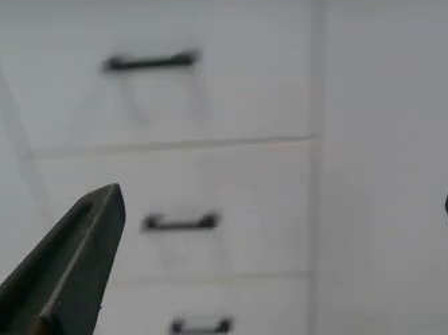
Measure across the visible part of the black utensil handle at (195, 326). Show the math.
Actual size ≈ 10.5 cm
Opposite edges: (170, 327), (231, 326)
Apparent size = √((231 - 170)² + (327 - 326)²) = 61 px
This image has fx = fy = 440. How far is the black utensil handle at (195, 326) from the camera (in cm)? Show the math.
Distance from the camera = focal length · actual size / apparent size = 440 · 10.5 / 61 = 75.7 cm
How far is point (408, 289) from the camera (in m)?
0.716
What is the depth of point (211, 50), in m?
0.492
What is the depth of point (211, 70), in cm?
50.5
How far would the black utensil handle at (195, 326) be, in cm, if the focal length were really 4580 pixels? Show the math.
Distance from the camera = focal length · actual size / apparent size = 4580 · 10.5 / 61 = 788.4 cm
